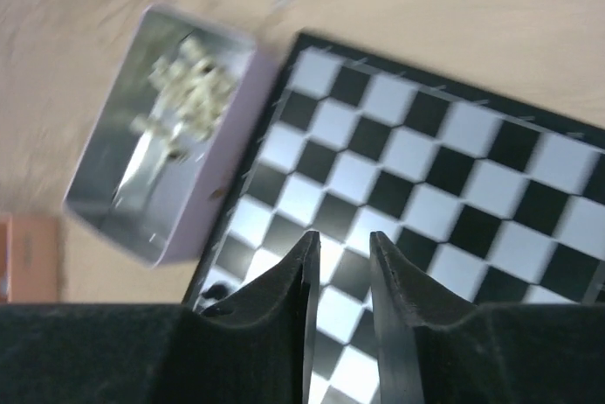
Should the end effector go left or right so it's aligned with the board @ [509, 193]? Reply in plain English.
That's right.
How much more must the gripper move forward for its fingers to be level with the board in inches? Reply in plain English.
About 3.1 inches along the axis.
